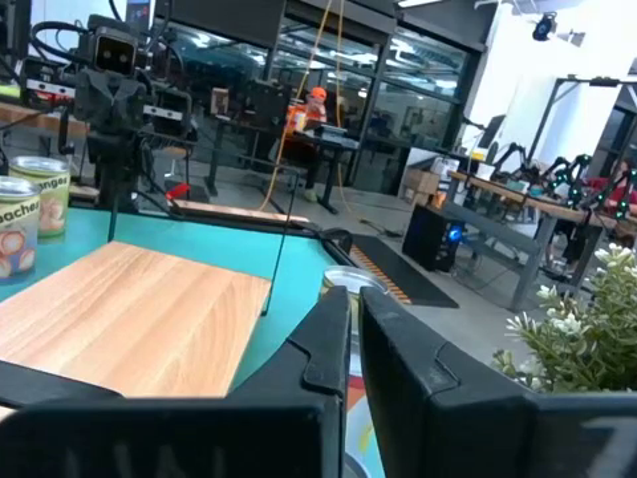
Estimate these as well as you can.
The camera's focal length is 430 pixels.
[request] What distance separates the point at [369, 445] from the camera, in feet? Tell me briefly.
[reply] The range from the camera to the point at [369, 445] is 1.1 ft.
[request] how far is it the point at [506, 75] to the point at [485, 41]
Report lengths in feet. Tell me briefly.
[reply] The 3D distance between the point at [506, 75] and the point at [485, 41] comes to 1.7 ft.
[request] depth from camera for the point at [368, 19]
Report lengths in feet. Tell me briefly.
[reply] Relative to the camera, the point at [368, 19] sits at a depth of 15.8 ft.
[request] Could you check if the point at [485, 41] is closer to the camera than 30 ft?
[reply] yes
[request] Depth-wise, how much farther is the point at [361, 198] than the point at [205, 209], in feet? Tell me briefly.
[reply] The point at [361, 198] is farther from the camera than the point at [205, 209] by 15.5 ft.
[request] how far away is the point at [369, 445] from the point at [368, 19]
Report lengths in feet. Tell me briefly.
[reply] The point at [368, 19] and the point at [369, 445] sit about 17.1 ft from each other.
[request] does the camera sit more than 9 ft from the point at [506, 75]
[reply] yes
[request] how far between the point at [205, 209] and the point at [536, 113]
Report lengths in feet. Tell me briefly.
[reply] As the crow flies, the point at [205, 209] to the point at [536, 113] is 15.4 ft.
